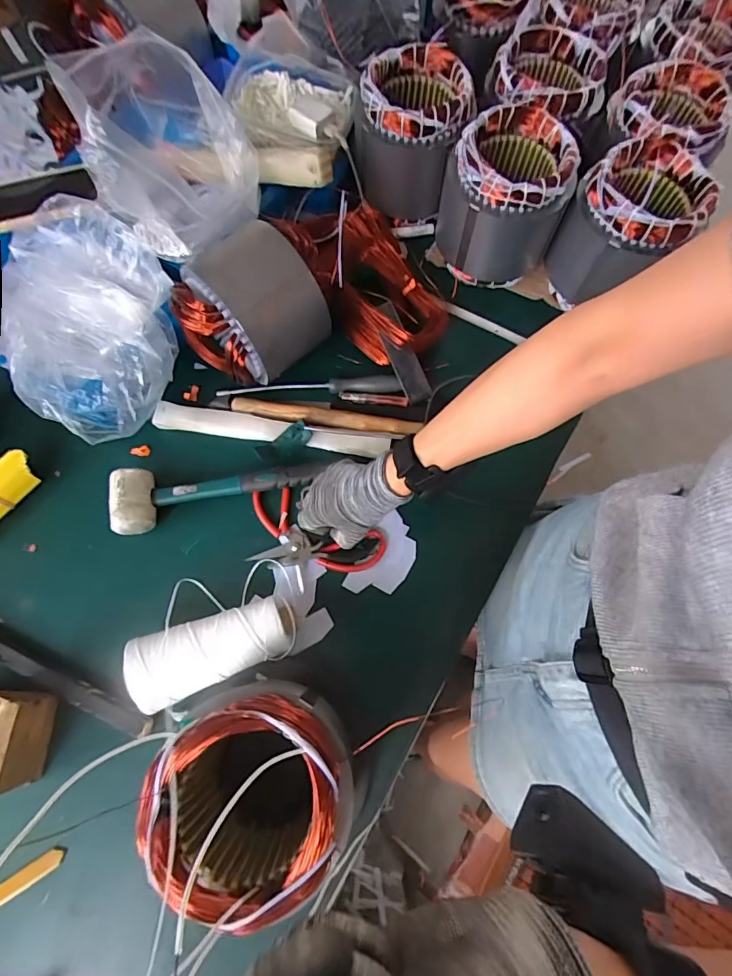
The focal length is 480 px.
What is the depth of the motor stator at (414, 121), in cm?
65.8
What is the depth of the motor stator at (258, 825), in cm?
39.9
